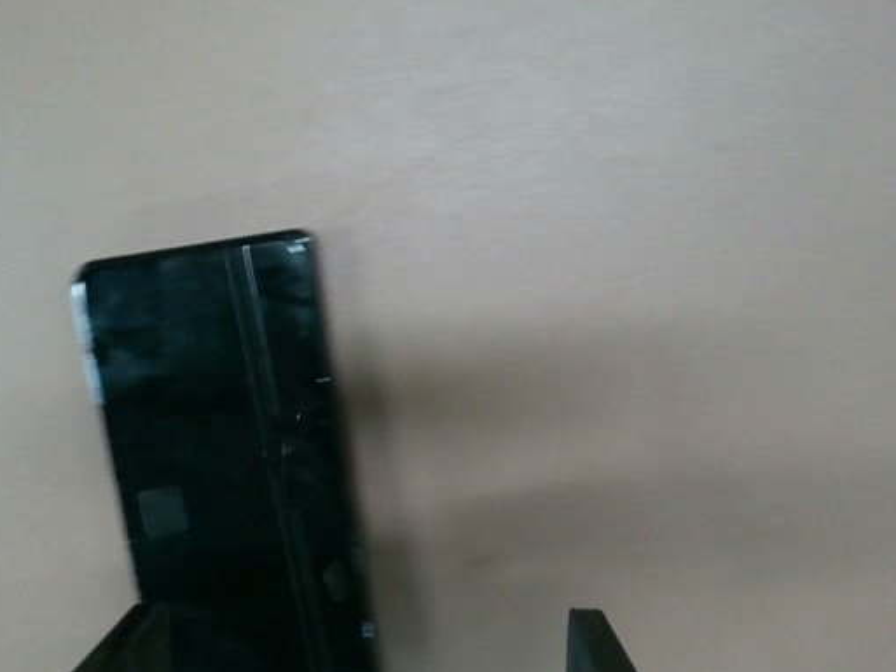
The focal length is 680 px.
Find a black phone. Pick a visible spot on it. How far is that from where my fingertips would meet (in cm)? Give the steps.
Where the fingertips would meet: at (369, 623), depth ≈ 16.4 cm
Black phone: at (206, 351), depth ≈ 19.4 cm
Forward = object depth - fingertip depth = 19.4 - 16.4 = 3.0 cm
Right of the fingertips ≈ -4.9 cm
Down from the fingertips ≈ -6.7 cm
Straight-line distance = √(forward² + right² + down²) = √(3.0² + (-4.9)² + (-6.7)²) = 8.8 cm
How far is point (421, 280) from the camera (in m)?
0.199
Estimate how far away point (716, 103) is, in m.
0.186
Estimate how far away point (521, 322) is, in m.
0.199
